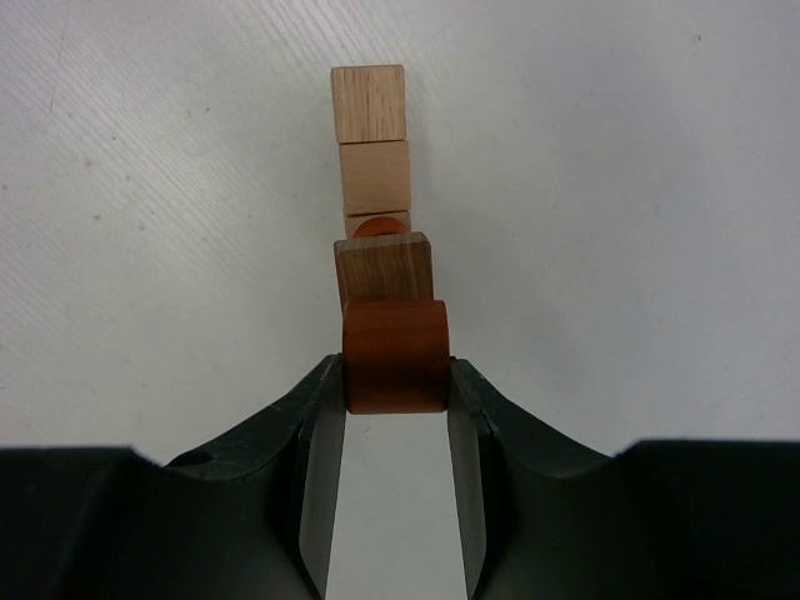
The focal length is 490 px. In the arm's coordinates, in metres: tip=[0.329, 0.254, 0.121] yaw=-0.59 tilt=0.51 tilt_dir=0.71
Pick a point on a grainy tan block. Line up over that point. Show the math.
Grainy tan block: at (369, 103)
Where the gripper would land: (395, 366)
Error right in the picture ≈ 0.001 m
Error up in the picture ≈ 0.075 m
Picture right, in the arm's axes = (cos(yaw), sin(yaw)) = (cos(-0.59), sin(-0.59)) = (0.831, -0.556)
Picture up, in the arm's axes = (-sin(yaw), cos(yaw)) = (0.556, 0.831)
Move = error right × picture right + error up × picture up = 0.001 × (0.831, -0.556) + 0.075 × (0.556, 0.831) = (0.043, 0.062) m
Goal = tip + move = (0.329, 0.254) + (0.043, 0.062) = (0.372, 0.316) m
Distance to move = √(0.043² + 0.062²) = 0.075 m
Already lined up (within 0.02 m)? 0.075 ≥ 0.02, so no
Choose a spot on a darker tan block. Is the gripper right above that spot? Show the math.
Darker tan block: at (383, 268)
Where the gripper would land: (395, 366)
Error right in the picture ≈ -0.002 m
Error up in the picture ≈ 0.029 m
Picture right, in the arm's axes = (cos(yaw), sin(yaw)) = (cos(-0.59), sin(-0.59)) = (0.831, -0.556)
Picture up, in the arm's axes = (-sin(yaw), cos(yaw)) = (0.556, 0.831)
Move = error right × picture right + error up × picture up = -0.002 × (0.831, -0.556) + 0.029 × (0.556, 0.831) = (0.014, 0.025) m
Goal = tip + move = (0.329, 0.254) + (0.014, 0.025) = (0.343, 0.279) m
Distance to move = √(0.014² + 0.025²) = 0.029 m
Lined up (within 0.02 m)? 0.029 ≥ 0.02, so no
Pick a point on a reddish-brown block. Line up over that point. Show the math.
Reddish-brown block: at (395, 338)
Where the gripper would land: (395, 366)
Error right in the picture ≈ -0.001 m
Error up in the picture ≈ 0.014 m
Picture right, in the arm's axes = (cos(yaw), sin(yaw)) = (cos(-0.59), sin(-0.59)) = (0.831, -0.556)
Picture up, in the arm's axes = (-sin(yaw), cos(yaw)) = (0.556, 0.831)
Move = error right × picture right + error up × picture up = -0.001 × (0.831, -0.556) + 0.014 × (0.556, 0.831) = (0.007, 0.012) m
Goal = tip + move = (0.329, 0.254) + (0.007, 0.012) = (0.336, 0.266) m
Distance to move = √(0.007² + 0.012²) = 0.014 m
Already lined up (within 0.02 m)? 0.014 < 0.02, so yes
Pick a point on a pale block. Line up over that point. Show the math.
Pale block: at (375, 175)
Where the gripper would land: (395, 366)
Error right in the picture ≈ 0.004 m
Error up in the picture ≈ 0.046 m
Picture right, in the arm's axes = (cos(yaw), sin(yaw)) = (cos(-0.59), sin(-0.59)) = (0.831, -0.556)
Picture up, in the arm's axes = (-sin(yaw), cos(yaw)) = (0.556, 0.831)
Move = error right × picture right + error up × picture up = 0.004 × (0.831, -0.556) + 0.046 × (0.556, 0.831) = (0.029, 0.036) m
Goal = tip + move = (0.329, 0.254) + (0.029, 0.036) = (0.358, 0.290) m
Distance to move = √(0.029² + 0.036²) = 0.046 m
Already lined up (within 0.02 m)? 0.046 ≥ 0.02, so no
